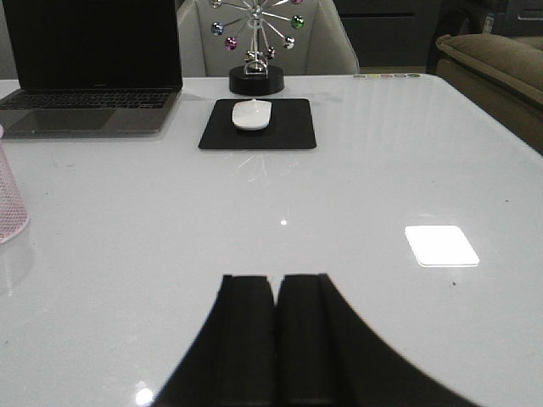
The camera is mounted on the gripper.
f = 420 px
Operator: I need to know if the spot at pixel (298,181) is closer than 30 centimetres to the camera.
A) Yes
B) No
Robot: B
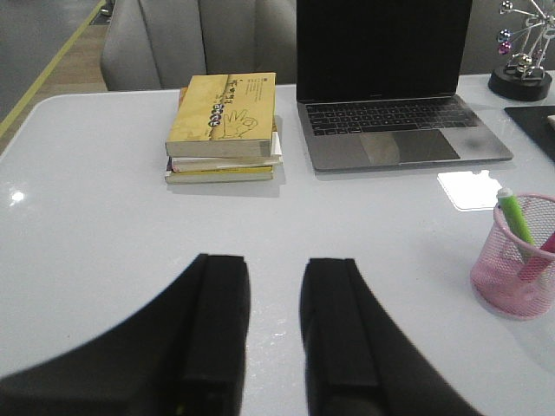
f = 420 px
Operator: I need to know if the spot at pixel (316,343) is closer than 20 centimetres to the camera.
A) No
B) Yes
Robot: B
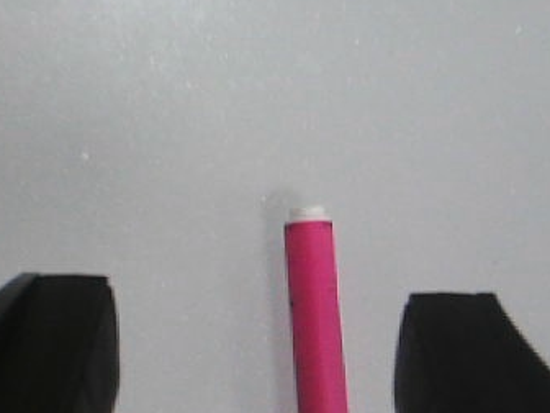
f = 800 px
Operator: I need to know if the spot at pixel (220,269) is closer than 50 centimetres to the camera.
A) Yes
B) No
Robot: A
